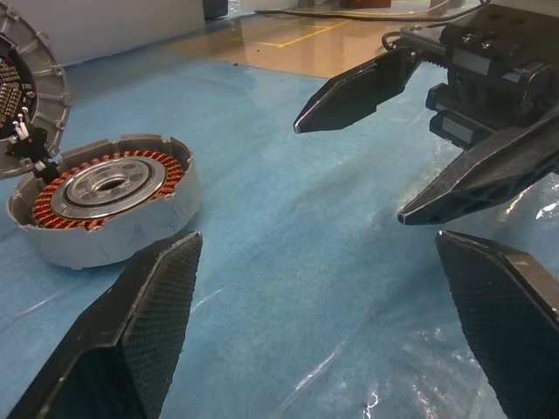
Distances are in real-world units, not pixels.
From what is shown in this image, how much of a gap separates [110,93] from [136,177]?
0.252 metres

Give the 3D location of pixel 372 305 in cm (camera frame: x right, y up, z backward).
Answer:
(3.9, -4.0, -14.6)

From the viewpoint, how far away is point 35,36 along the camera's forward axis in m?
0.184

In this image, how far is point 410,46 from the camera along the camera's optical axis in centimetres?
17.3

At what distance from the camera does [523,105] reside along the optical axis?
5.32 inches

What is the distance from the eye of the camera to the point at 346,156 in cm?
24.9

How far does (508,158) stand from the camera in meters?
0.126

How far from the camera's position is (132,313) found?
0.064m

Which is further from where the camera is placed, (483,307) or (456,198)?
(456,198)

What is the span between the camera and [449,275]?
0.093 meters

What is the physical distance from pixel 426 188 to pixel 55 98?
206 millimetres

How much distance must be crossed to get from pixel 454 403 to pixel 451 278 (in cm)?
5.1

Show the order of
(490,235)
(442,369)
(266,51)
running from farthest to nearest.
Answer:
(266,51) → (490,235) → (442,369)

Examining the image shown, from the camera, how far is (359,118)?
0.188 m

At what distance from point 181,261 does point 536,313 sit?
0.077 metres

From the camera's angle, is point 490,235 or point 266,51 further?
point 266,51

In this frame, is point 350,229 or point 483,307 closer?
point 483,307

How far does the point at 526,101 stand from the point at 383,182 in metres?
0.095

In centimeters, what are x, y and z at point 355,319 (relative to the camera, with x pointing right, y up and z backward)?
(3.1, -4.4, -14.1)

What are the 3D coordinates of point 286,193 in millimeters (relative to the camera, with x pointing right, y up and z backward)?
(4, 11, -216)

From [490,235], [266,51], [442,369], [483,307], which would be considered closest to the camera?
[483,307]

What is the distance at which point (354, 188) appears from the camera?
0.217 metres
